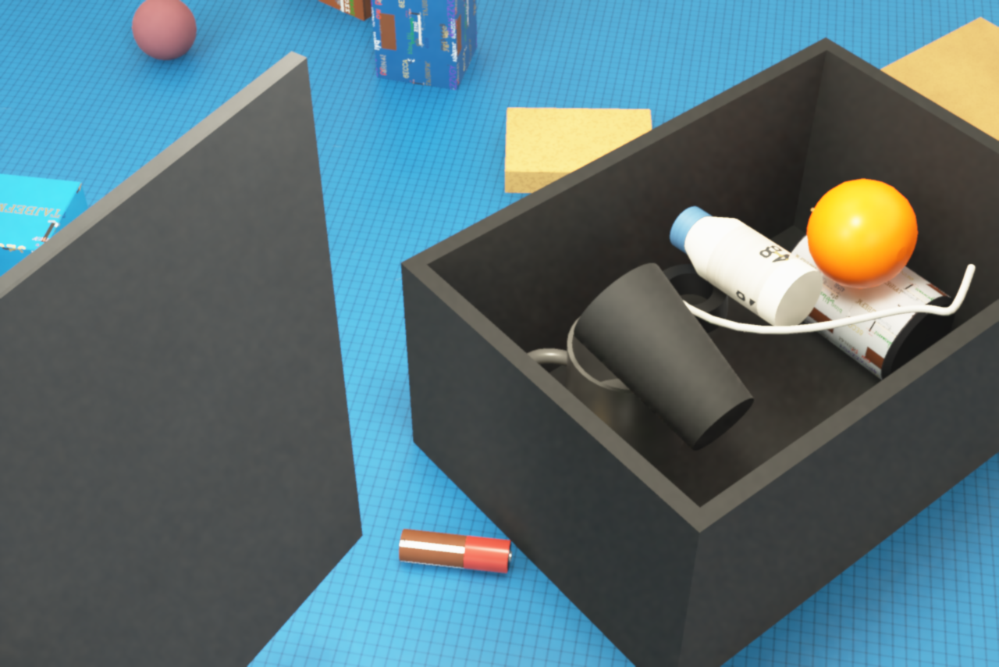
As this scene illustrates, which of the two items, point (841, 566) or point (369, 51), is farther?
point (369, 51)

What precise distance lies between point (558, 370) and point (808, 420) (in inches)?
7.10

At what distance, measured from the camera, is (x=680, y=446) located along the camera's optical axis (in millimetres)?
999

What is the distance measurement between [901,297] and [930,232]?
7.2 cm

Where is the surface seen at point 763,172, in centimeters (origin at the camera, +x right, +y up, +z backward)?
(19.7, 12.0, -108.2)

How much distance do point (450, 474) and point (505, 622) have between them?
0.12 metres

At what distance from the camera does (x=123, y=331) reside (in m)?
0.56

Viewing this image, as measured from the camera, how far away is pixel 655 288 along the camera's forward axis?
89.5 centimetres

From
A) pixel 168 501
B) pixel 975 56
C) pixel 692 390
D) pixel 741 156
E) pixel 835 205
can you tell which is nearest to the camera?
pixel 168 501

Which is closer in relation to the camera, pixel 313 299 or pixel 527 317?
pixel 313 299

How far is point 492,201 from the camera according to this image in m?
1.19

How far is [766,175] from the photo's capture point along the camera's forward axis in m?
1.09

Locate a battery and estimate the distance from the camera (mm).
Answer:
(455, 551), 921 mm

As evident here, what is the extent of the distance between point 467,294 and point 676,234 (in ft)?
0.48

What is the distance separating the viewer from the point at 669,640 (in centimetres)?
83.0

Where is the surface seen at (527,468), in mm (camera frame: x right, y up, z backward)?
(17, -81, -876)

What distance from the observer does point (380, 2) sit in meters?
1.24

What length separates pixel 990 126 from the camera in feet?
3.96

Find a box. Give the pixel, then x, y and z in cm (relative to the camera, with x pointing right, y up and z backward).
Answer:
(563, 141), at (5.3, 15.8, -120.1)
